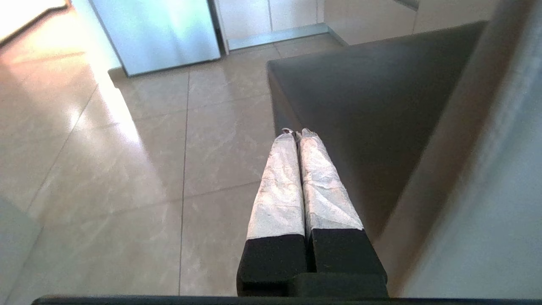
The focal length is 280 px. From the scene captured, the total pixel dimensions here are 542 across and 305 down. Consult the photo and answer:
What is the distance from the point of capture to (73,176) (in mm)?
1154

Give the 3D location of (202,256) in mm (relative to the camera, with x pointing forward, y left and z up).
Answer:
(850, 214, -313)

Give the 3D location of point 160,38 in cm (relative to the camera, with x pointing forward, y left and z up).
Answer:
(168.1, 68.4, 71.8)

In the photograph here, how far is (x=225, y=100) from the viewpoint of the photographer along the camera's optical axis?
151.0cm

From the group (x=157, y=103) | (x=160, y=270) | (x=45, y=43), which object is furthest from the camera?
(x=45, y=43)

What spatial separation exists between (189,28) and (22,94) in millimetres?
1159

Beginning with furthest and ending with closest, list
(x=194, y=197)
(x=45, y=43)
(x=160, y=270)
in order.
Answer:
(x=45, y=43) > (x=194, y=197) > (x=160, y=270)

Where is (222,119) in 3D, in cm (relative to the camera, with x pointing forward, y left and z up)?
(138.4, 24.9, 18.3)

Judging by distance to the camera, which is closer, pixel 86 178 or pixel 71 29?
pixel 86 178

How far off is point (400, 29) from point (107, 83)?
170.7cm

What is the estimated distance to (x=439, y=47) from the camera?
50.8 cm

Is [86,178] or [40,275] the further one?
[86,178]

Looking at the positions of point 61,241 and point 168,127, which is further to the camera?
point 168,127

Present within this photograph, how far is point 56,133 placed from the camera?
1.388 m

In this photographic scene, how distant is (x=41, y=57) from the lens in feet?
7.172

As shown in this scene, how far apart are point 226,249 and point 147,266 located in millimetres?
244

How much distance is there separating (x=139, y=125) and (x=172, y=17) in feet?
2.318

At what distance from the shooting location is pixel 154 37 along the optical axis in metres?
1.674

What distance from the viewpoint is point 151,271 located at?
0.827m

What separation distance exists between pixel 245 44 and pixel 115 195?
136.4 cm

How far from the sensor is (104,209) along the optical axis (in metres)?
1.010

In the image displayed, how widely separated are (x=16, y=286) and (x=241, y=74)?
139.0cm

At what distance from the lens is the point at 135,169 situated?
115.9 centimetres
